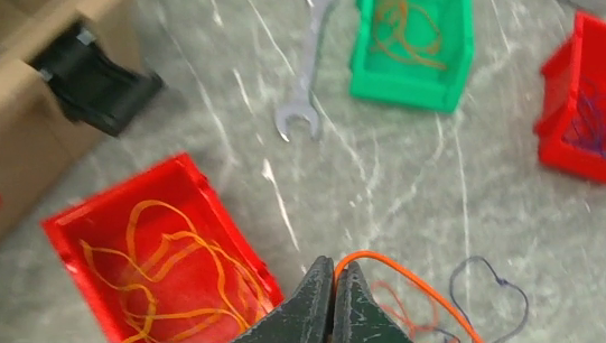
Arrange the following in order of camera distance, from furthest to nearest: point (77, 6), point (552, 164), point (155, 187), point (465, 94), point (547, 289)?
point (465, 94)
point (552, 164)
point (547, 289)
point (155, 187)
point (77, 6)

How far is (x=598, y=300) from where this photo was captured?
18.86 inches

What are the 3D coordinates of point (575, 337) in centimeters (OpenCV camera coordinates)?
(28.3, 17.3, 46.0)

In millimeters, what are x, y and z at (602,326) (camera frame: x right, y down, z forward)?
(318, 164, 468)

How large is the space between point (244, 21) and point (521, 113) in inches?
13.54

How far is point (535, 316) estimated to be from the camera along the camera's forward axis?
1.527 feet

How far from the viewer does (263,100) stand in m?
0.54

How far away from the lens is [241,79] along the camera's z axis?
545 millimetres

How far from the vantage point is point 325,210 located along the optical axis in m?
0.49

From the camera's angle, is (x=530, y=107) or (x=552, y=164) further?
(x=530, y=107)

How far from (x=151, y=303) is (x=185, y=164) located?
127 mm

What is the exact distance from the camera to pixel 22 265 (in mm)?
442

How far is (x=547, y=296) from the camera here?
1.560 feet

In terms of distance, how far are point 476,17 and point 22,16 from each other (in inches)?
20.10

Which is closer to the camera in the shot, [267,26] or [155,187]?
[155,187]

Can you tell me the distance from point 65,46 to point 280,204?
226 millimetres

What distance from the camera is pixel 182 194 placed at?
451 millimetres

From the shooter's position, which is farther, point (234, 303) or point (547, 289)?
point (547, 289)

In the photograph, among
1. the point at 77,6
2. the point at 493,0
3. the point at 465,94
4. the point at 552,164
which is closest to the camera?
the point at 77,6

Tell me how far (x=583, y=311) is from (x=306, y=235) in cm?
30.6

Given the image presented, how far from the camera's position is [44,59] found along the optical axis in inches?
13.60

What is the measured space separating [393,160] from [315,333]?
17.69 inches

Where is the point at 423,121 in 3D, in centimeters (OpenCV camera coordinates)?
(13.9, -5.7, 54.8)
